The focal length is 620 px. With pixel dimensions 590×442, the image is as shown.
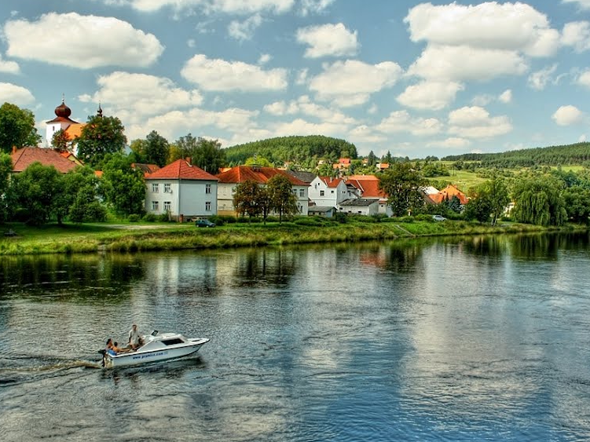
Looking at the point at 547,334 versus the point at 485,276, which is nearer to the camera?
the point at 547,334

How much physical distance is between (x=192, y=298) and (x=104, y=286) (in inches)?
308

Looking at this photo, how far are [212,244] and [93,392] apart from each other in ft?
161

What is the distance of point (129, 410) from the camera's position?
22.6 meters

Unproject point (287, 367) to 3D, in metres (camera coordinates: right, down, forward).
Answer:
(-0.31, 6.50, 27.52)

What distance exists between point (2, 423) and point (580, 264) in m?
59.4

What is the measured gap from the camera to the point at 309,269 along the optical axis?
5762 centimetres

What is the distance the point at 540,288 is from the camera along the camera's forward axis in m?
48.9

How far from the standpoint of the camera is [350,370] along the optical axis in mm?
26947

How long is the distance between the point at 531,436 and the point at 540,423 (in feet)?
3.78

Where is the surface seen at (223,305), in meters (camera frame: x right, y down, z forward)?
(-4.60, 5.48, 40.15)

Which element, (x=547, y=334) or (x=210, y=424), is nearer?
(x=210, y=424)

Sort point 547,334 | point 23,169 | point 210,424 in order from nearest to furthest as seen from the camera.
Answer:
point 210,424, point 547,334, point 23,169

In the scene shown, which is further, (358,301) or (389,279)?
(389,279)

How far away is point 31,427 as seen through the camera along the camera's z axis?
21.0 meters

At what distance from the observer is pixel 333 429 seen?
21050 millimetres

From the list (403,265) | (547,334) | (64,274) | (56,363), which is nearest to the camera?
(56,363)

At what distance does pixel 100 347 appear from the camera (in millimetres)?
30089

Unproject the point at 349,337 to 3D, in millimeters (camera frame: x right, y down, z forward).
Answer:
(2909, 6148, 32600)

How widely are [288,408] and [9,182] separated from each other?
57.4m

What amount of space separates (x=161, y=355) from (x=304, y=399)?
311 inches

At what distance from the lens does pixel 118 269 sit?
176ft

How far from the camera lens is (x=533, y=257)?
72.0m
